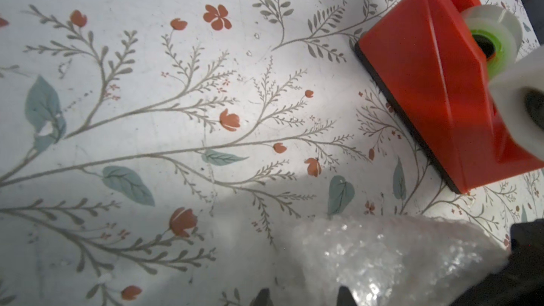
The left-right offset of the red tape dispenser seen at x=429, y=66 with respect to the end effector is 8.7cm to the right.
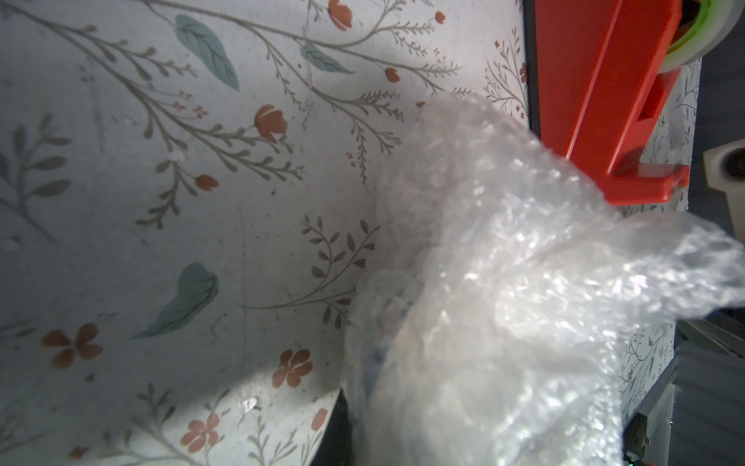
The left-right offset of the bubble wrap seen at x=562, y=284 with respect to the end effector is 6.0cm to the right.
